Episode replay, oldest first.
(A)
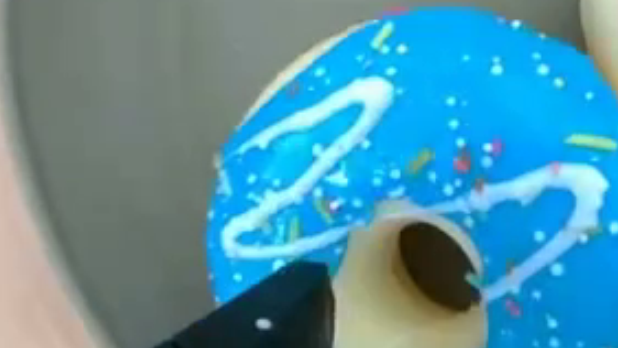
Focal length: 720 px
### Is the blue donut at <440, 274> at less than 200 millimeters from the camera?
yes

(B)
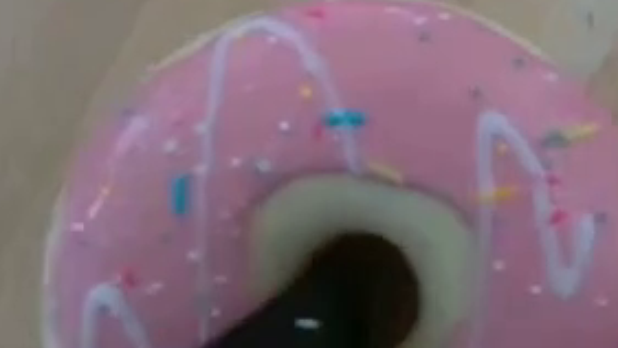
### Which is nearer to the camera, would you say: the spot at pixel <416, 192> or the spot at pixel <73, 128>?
spot at pixel <416, 192>

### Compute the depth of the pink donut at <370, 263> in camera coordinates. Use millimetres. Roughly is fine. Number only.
92

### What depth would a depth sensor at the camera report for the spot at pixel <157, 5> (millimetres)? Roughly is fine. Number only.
120

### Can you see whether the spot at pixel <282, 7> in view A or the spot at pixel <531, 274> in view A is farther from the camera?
spot at pixel <282, 7> in view A

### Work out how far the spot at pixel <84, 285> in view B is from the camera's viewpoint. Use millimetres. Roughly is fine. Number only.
90

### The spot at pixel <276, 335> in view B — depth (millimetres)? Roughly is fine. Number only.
79

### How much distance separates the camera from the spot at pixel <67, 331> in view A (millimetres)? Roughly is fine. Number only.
172

